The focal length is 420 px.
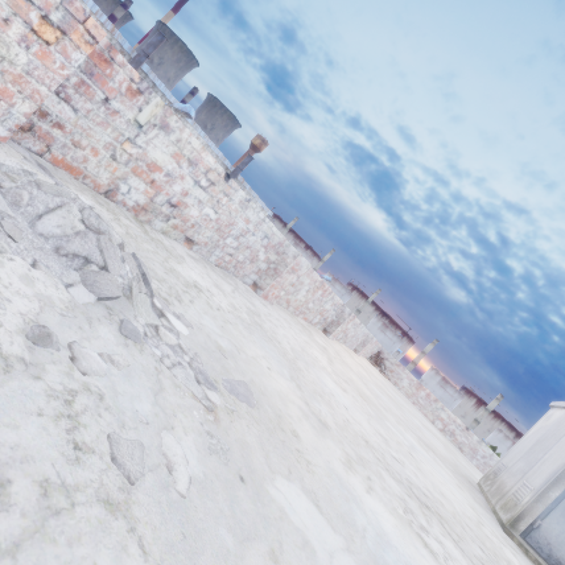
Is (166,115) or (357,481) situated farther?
(166,115)

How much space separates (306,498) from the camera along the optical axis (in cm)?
175

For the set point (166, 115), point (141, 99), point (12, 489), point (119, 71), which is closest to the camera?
point (12, 489)

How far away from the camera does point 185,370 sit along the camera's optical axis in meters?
1.71

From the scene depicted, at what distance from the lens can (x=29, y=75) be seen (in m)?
1.86

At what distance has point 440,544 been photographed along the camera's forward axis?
293cm

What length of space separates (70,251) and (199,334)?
88cm

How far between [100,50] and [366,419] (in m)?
4.08

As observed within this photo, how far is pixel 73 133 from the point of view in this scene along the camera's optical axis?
2437 mm

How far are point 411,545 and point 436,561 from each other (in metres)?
0.27

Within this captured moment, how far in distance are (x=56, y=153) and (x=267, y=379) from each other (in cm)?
192

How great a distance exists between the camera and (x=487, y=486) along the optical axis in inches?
350

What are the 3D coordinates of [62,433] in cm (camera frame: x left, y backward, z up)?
(48, -91, -32)

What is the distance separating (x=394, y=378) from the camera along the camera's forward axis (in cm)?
1788

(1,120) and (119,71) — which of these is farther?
(119,71)

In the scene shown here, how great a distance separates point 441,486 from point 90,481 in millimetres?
5041

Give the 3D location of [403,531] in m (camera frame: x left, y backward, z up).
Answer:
(-0.61, -2.48, -1.28)

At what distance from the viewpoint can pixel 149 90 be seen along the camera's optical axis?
2.59 m

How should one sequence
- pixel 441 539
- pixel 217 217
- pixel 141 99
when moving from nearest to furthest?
1. pixel 141 99
2. pixel 441 539
3. pixel 217 217

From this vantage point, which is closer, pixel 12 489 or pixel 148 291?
pixel 12 489

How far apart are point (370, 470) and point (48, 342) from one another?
243 centimetres

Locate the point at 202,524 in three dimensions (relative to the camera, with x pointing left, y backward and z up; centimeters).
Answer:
(20, -109, -57)

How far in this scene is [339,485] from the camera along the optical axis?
2.21 meters
